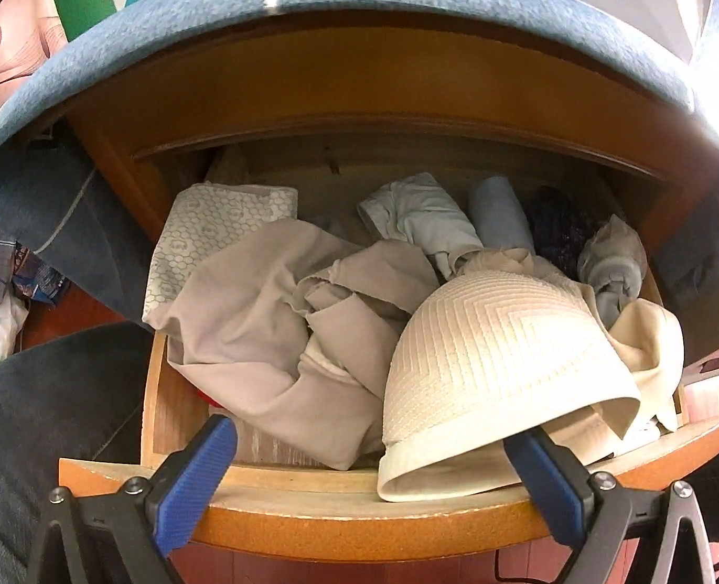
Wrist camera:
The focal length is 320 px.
Please report the distance between the lens and the spot at <594, 492>.
A: 11 mm
B: 5 mm
C: 24 mm
D: 52 mm
D
Would you say the spot at <144, 125> is behind the spot at <174, 466>, depth-wise, from the camera's view?
A: No
B: Yes
B
Quick one: depth of the spot at <518, 211>?
A: 290 mm
B: 437 mm
A
depth from camera for the spot at <556, 483>
A: 109 mm
B: 60 mm
C: 359 mm
D: 198 mm
B
